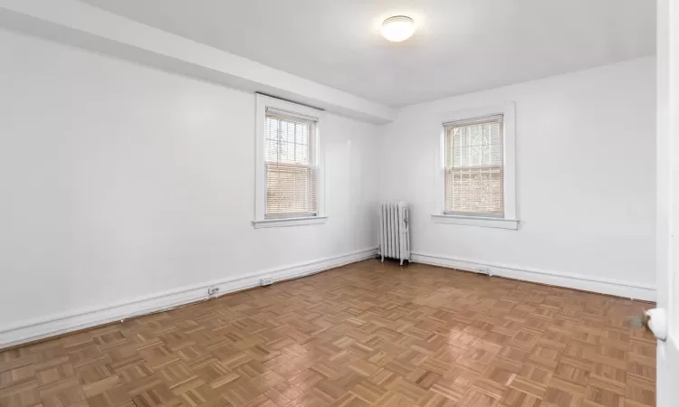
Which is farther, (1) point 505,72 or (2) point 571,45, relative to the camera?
(1) point 505,72

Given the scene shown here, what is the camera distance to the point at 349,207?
5.38m

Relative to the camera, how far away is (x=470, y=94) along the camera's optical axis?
4.79 meters

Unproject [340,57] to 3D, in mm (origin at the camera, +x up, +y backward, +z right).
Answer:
(1587, -3549, 15)

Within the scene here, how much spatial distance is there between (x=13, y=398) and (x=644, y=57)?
238 inches

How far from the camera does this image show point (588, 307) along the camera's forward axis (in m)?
3.27

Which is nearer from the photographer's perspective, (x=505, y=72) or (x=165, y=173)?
(x=165, y=173)

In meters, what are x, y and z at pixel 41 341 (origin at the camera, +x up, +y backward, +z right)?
(-1.08, -2.55, -2.32)

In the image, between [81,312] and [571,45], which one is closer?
[81,312]

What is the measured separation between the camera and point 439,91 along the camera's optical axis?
4727mm

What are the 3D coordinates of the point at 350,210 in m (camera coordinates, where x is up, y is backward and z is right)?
(-0.11, -5.41, 0.19)

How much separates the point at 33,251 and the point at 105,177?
2.54ft

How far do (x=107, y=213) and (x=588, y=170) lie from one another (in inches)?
201

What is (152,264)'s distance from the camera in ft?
10.5

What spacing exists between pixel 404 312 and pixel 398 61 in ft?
8.80

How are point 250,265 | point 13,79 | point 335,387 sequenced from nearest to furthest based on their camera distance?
1. point 335,387
2. point 13,79
3. point 250,265

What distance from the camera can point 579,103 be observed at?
3.90 m

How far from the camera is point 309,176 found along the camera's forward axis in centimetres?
477

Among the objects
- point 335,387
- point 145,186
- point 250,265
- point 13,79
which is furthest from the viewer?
point 250,265

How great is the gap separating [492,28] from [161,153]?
3332 mm

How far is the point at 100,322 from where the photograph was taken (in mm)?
2852

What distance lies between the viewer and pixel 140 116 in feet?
10.2

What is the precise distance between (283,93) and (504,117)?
117 inches
